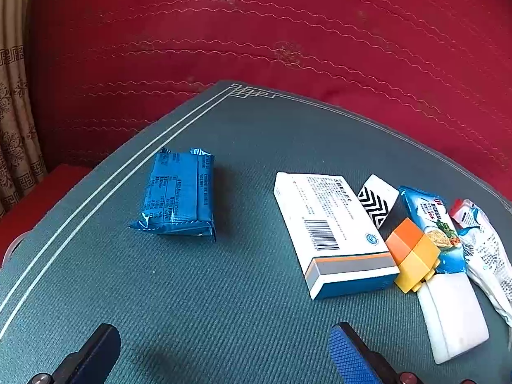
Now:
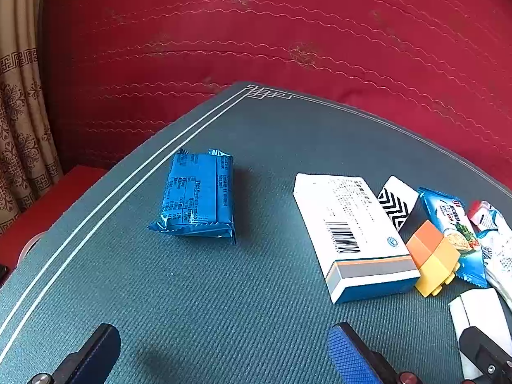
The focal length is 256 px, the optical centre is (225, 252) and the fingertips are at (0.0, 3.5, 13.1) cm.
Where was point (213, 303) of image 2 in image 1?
[194, 300]
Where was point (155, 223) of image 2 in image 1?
[136, 222]
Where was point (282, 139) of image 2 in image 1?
[263, 138]
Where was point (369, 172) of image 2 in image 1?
[350, 171]
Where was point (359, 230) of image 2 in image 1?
[338, 228]
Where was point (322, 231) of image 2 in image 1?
[302, 229]
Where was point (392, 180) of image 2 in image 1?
[373, 178]
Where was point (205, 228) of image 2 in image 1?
[185, 227]
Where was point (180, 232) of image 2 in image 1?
[161, 230]
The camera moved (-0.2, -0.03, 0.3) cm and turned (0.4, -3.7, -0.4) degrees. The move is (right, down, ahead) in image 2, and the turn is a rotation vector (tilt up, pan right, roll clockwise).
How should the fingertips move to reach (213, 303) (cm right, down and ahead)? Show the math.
Same point in image 1: (194, 300)
Lens distortion: small
Corrected for the turn = (194, 300) rotated by (-0.4, 3.7, 0.4) degrees = (210, 301)
Disparity in x = 210 − 213 = -3 px, too small to triangulate
Depth by eye ≈ 14.2 cm
Right of the camera = (x − centre x) × depth / focal length = (213 − 225) × 14.2 / 256 = -0.7 cm
Down from the camera = (y − centre y) × depth / focal length = (303 − 252) × 14.2 / 256 = 2.8 cm
Offset = (right, down, depth) − fingertips = (-0.7, 2.8, 14.2) − (0.0, 3.5, 13.1) = (-0.7, -0.7, 1.1) cm
If I closed now, would that point be between the fingertips? maybe
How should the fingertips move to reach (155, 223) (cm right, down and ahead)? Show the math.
Same point in image 1: (136, 222)
Lens distortion: small
Corrected for the turn = (136, 222) rotated by (-0.4, 3.7, 0.4) degrees = (154, 224)
Disparity in x = 154 − 155 = -1 px, too small to triangulate
Depth by eye ≈ 15.6 cm
Right of the camera = (x − centre x) × depth / focal length = (155 − 225) × 15.6 / 256 = -4.3 cm
Down from the camera = (y − centre y) × depth / focal length = (223 − 252) × 15.6 / 256 = -1.8 cm
Offset = (right, down, depth) − fingertips = (-4.3, -1.8, 15.6) − (0.0, 3.5, 13.1) = (-4.3, -5.3, 2.5) cm
If I closed now, would that point be between the fingertips? no
